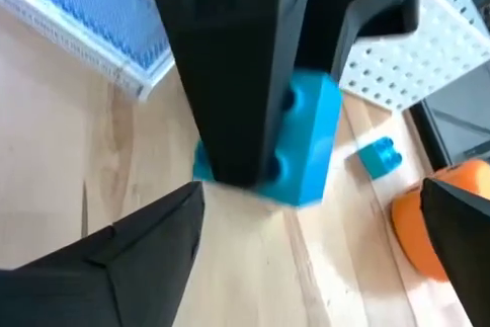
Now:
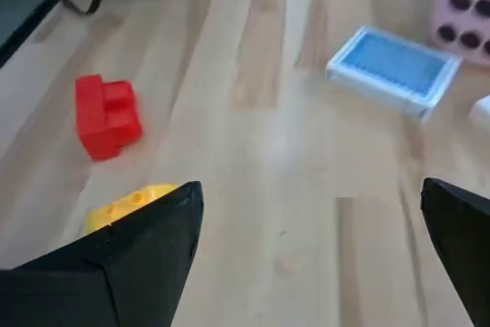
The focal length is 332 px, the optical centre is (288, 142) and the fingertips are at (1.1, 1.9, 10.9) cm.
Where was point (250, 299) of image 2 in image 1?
out of view
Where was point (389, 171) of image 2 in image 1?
[76, 169]
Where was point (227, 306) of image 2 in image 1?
out of view
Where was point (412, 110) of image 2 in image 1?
[126, 83]
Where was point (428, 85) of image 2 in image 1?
[150, 56]
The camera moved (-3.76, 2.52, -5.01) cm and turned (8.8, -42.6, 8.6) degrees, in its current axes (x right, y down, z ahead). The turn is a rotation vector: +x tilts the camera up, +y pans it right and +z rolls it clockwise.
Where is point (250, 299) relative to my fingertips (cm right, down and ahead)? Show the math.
Match in image 1: out of view, so can't triangulate
Depth ≈ 18.6 cm
Right of the camera = (x − centre x) × depth / focal length = (250 − 288) × 18.6 / 332 = -2.1 cm
Down from the camera = (y − centre y) × depth / focal length = (299 − 142) × 18.6 / 332 = 8.8 cm
Offset = (right, down, depth) − fingertips = (-2.1, 8.8, 18.6) − (1.1, 1.9, 10.9) = (-3.2, 6.9, 7.7) cm
Between the fingers? no
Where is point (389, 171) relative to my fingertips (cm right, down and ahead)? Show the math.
Match in image 1: (76, 169)
Lens distortion: small
Corrected for the turn = (76, 169) rotated by (-8.8, 42.6, -8.6) degrees = (354, 226)
Shift in y = 226 − 171 = 55 px
Pixels from centre = 226 − 142 = 84 px
Depth = (focal length × move down − pixels from centre × move ahead) / shift = (332 × 2.52 − 84 × (-5.01)) / 55 = (836.64 − (-420.84)) / 55 = 1257.48 / 55 = 22.9 cm
Right of the camera = (x − centre x) × depth / focal length = (389 − 288) × 22.9 / 332 = 7.0 cm
Down from the camera = (y − centre y) × depth / focal length = (171 − 142) × 22.9 / 332 = 2.0 cm
Offset = (right, down, depth) − fingertips = (7.0, 2.0, 22.9) − (1.1, 1.9, 10.9) = (5.9, 0.1, 12.0) cm
Between the fingers? no
